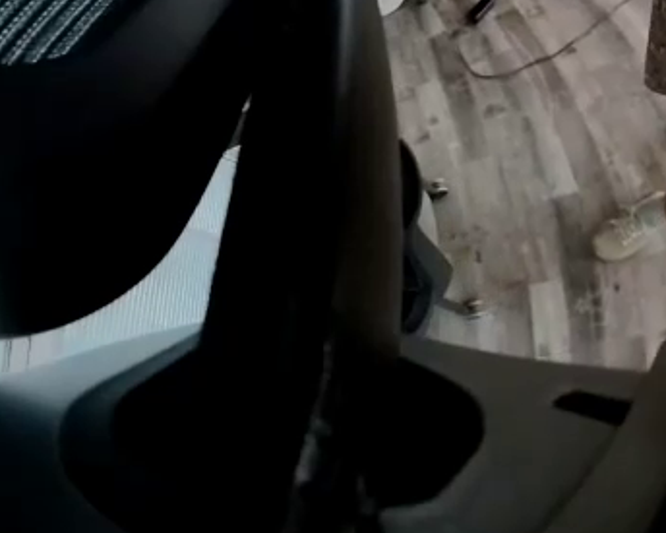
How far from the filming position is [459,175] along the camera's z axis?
94.2 cm

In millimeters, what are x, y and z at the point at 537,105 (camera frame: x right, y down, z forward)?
(690, -464, 790)

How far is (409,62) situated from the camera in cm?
105.0

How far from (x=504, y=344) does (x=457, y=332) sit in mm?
139

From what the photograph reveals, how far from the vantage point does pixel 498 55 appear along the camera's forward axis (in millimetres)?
846

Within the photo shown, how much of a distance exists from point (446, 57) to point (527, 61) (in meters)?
0.314

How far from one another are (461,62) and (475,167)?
0.433 m

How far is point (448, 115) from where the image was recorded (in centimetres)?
96.3

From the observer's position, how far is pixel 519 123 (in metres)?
0.826

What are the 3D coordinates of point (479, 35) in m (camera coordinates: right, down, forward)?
(0.620, -0.831, 0.879)

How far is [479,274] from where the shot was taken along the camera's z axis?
898 mm

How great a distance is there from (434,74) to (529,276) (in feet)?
2.633

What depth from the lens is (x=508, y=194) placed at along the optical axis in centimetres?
85.4

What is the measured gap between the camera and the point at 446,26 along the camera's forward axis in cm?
94.9

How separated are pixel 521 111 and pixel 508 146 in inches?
5.16

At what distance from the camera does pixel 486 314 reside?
2.869 feet

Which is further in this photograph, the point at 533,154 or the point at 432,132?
the point at 432,132

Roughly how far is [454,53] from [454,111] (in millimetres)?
267

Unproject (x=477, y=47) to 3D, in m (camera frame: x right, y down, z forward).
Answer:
(0.598, -0.778, 0.888)
